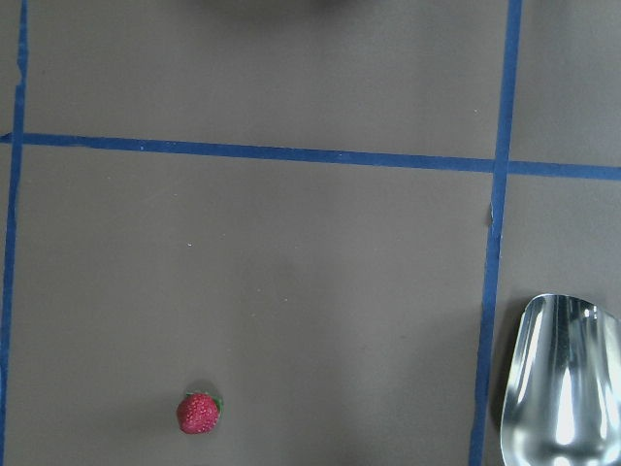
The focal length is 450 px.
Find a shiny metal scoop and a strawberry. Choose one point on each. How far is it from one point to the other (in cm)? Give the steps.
Shiny metal scoop: pixel (561, 412), depth ≈ 32.5 cm
Strawberry: pixel (199, 410), depth ≈ 34.6 cm
Offset across the image ≈ 26.8 cm
Depth offset = 34.6 − 32.5 = 2.1 cm
Straight-line distance = √(offset across the image² + depth offset²) = √(26.8² + 2.1²) = 26.9 cm
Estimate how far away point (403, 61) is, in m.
0.347
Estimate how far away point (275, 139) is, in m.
0.358
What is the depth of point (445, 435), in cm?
34.9
